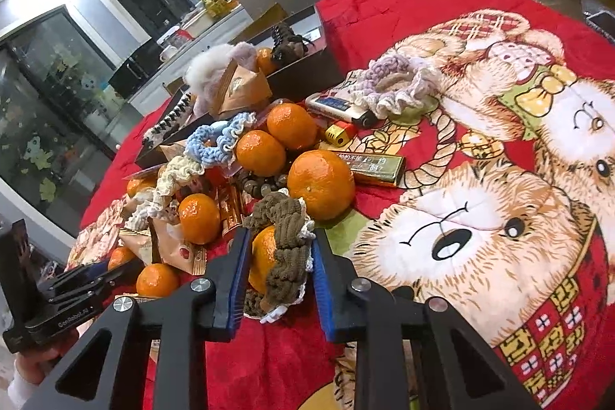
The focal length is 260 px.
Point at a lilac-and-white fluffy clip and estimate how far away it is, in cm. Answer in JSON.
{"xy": [371, 92], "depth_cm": 17.4}
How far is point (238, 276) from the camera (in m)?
0.09
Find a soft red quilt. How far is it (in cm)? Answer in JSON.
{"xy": [500, 220], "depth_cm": 8.8}
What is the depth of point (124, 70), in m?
1.73
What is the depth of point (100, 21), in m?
1.72
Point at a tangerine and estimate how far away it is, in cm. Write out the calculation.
Location: (319, 176)
Edges: (297, 158), (346, 208)
Span in the image = sqrt((346 - 297)**2 + (208 - 158)**2) = 70 px
Real span ~ 3.9 cm
Distance from the camera = focal length * real span / span in the image = 260 * 3.9 / 70 = 14.5 cm
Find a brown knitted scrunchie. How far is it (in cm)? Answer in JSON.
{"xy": [279, 210], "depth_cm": 12.2}
